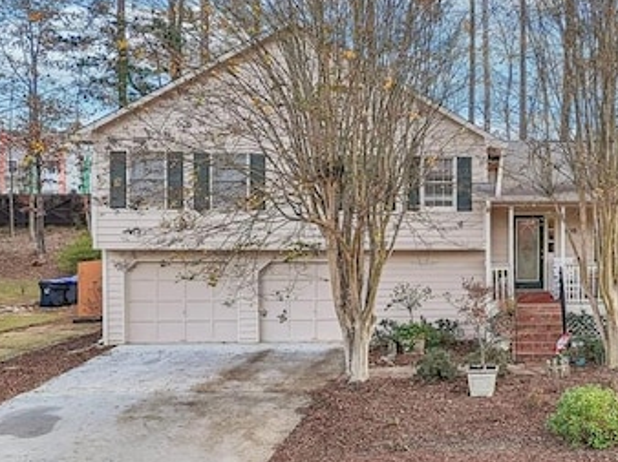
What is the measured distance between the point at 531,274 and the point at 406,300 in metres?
3.93

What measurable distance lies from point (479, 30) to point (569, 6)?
2.51m

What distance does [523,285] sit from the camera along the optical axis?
17037mm

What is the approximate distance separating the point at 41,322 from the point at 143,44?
9813mm

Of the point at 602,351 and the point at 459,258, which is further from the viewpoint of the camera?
the point at 459,258

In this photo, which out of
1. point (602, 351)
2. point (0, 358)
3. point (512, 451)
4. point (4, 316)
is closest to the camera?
point (512, 451)

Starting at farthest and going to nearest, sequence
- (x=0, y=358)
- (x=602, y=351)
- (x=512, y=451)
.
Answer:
(x=0, y=358)
(x=602, y=351)
(x=512, y=451)

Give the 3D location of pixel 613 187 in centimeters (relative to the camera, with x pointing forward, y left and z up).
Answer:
(1099, -479, 70)

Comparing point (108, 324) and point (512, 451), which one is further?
point (108, 324)

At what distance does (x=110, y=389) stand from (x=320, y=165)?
4864mm

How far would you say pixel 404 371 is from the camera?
1215cm

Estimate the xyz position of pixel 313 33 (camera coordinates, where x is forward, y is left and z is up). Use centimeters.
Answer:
(1047, -10, 275)

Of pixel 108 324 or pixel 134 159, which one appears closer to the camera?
pixel 134 159

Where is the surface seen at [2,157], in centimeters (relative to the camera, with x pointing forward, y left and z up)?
(3583, 1379, 325)

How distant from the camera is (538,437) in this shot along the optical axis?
25.4 ft

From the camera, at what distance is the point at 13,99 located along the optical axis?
30.7 meters

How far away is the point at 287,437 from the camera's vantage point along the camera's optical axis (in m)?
8.63

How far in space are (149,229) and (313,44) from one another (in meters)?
6.71

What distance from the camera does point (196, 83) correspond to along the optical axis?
11916 millimetres

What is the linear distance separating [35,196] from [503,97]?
72.8 feet

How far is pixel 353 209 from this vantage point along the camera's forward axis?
10916mm

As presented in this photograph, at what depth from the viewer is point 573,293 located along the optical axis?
46.2 feet

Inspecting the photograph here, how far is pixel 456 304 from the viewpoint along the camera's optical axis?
50.0ft
